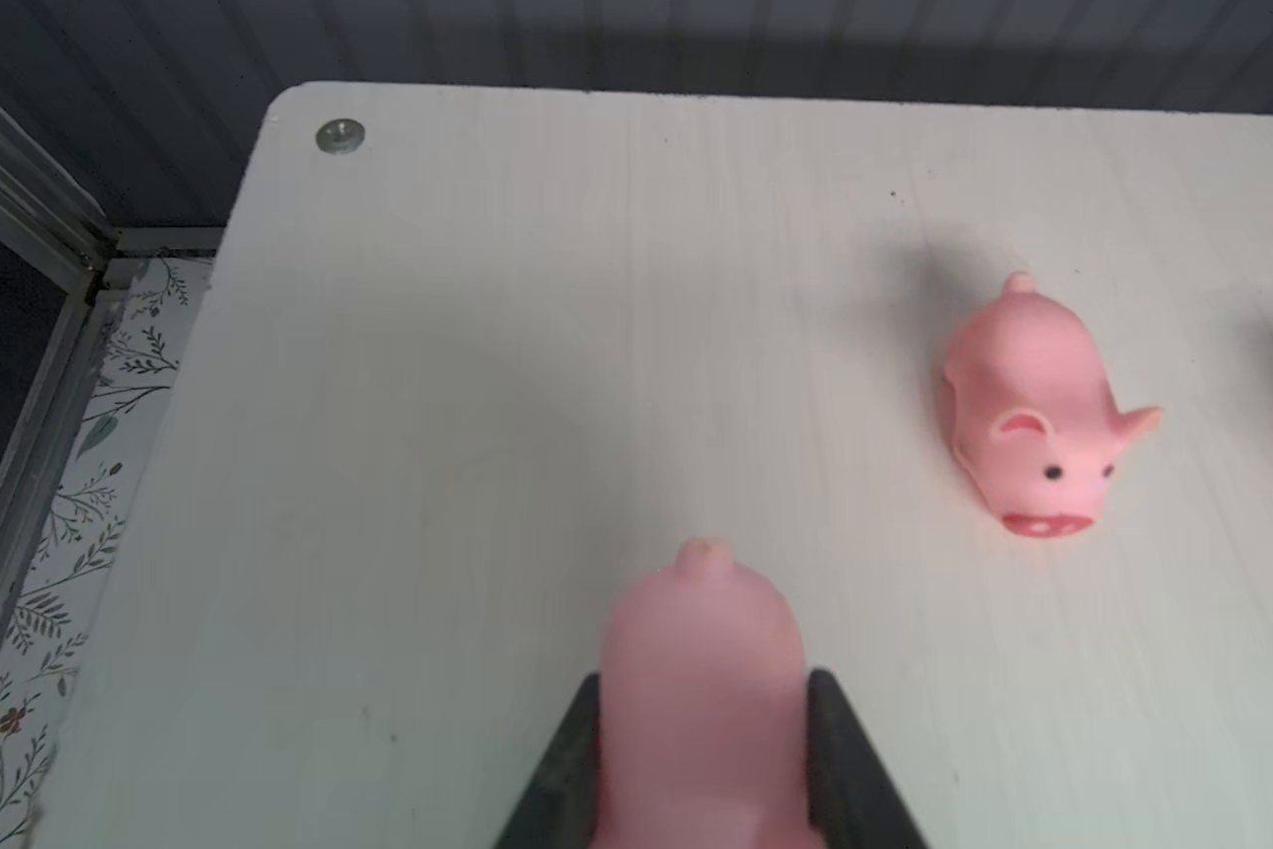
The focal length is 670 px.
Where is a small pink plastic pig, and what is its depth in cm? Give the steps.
Position in the image: (1044, 435)
Edge pixels: (968, 474), (1100, 356)
Span in pixels = sqrt((1100 - 968)^2 + (474 - 356)^2) = 177 px
Physical span ≈ 3.5 cm
Depth = focal length * physical span / span in pixels = 670 * 3.5 / 177 = 13.2 cm
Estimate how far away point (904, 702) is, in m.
0.125
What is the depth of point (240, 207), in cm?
16.3
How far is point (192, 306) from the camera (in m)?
0.520
